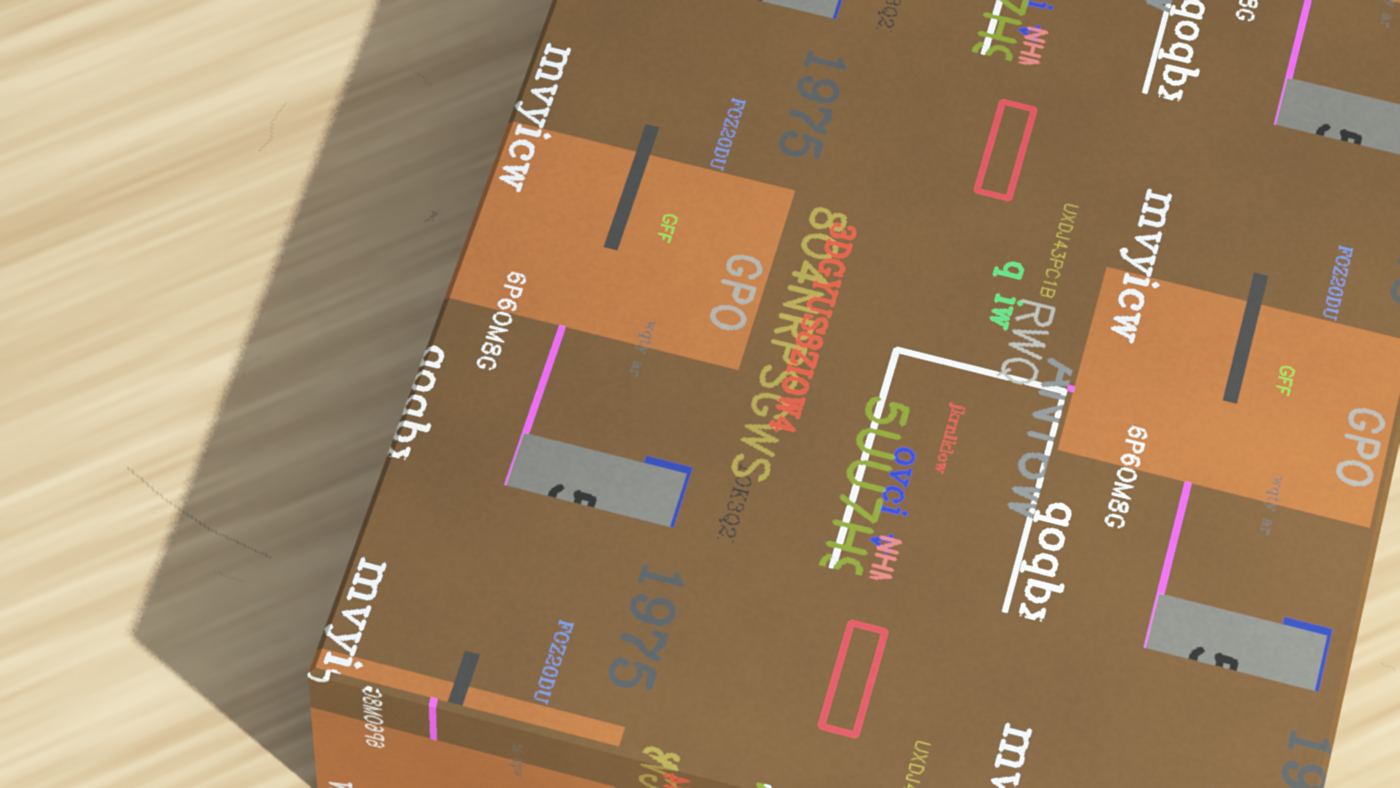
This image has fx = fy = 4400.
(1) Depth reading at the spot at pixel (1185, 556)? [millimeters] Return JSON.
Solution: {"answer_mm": 557}
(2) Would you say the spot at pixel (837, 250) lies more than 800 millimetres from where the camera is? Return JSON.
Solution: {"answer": false}
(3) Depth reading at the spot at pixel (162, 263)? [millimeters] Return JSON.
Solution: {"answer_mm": 615}
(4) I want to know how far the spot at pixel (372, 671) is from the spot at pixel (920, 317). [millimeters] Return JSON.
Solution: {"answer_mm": 88}
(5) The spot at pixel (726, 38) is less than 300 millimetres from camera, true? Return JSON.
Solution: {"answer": false}
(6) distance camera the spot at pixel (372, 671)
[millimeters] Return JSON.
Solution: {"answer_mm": 544}
